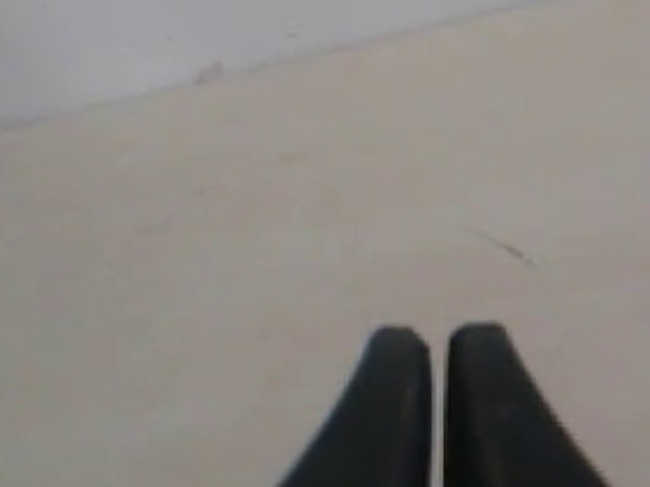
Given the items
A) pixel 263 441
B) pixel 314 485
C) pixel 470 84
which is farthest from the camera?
pixel 470 84

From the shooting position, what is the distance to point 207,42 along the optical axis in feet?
2.26

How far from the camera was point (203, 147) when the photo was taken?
65.0 centimetres

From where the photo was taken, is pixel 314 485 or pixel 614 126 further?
pixel 614 126

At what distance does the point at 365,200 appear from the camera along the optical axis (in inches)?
22.09

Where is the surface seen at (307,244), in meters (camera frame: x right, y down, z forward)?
(-0.008, 0.000, 0.550)

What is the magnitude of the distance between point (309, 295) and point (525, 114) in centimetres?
14.8

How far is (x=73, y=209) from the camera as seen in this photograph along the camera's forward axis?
2.111 ft

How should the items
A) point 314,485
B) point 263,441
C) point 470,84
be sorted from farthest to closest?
point 470,84 > point 263,441 > point 314,485

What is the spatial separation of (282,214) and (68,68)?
8.38 inches

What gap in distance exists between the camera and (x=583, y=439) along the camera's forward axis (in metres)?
0.41

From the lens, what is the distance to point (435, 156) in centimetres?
56.9

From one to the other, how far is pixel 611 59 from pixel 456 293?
0.581 feet

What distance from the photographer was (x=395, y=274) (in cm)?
51.2

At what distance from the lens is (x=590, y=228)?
489 millimetres

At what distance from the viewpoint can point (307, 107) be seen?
64.6 cm

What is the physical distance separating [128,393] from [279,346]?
0.07m

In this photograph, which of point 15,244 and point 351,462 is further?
point 15,244

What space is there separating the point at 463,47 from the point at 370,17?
0.06 m

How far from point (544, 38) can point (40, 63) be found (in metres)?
0.31

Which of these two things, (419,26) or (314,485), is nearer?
(314,485)

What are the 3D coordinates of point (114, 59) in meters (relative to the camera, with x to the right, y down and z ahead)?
(-0.127, -0.112, 0.704)

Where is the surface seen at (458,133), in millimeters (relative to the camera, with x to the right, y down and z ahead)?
(67, -55, 576)
